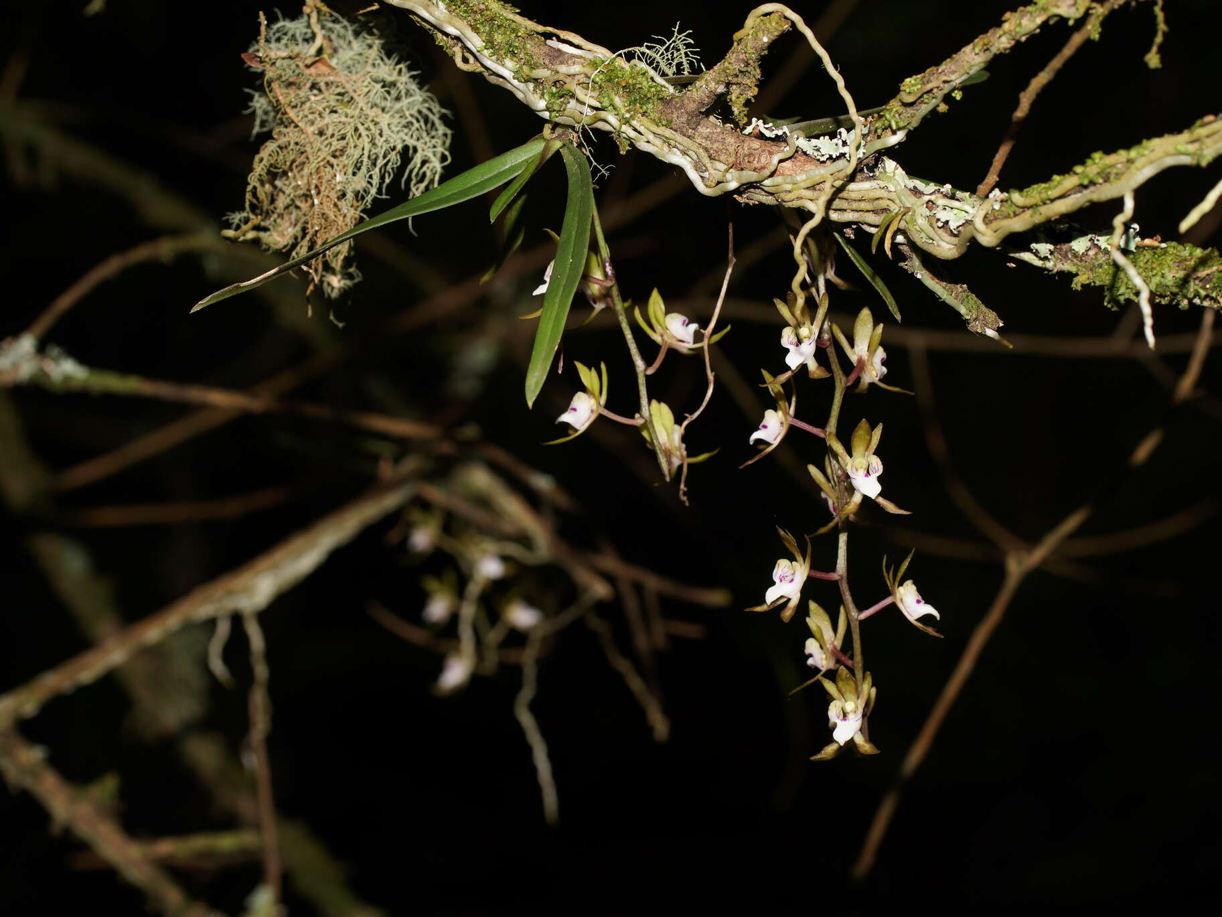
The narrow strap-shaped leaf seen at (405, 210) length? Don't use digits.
one hundred ten millimetres
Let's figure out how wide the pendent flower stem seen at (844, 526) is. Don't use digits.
two millimetres
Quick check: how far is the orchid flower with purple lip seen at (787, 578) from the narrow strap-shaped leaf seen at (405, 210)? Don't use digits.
one hundred forty-nine millimetres
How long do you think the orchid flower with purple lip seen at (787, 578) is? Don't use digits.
twenty-three millimetres
